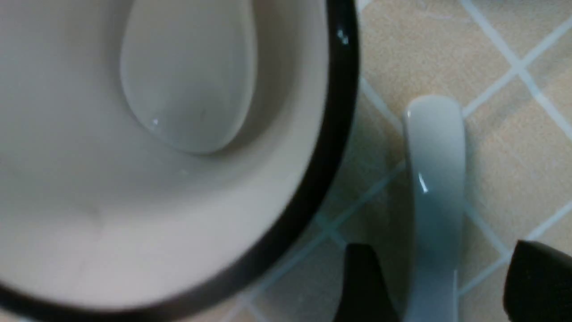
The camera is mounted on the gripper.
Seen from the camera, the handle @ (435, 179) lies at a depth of 13.3 cm.
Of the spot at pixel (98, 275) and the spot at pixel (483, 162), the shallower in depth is the spot at pixel (98, 275).
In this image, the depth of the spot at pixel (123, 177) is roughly 10.3 cm.
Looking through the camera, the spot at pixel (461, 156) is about 13.3 cm away.
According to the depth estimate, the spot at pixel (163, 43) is 12.1 cm from the camera.
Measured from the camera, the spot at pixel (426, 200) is 13.3 cm away.
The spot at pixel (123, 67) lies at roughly 12.2 cm from the camera.
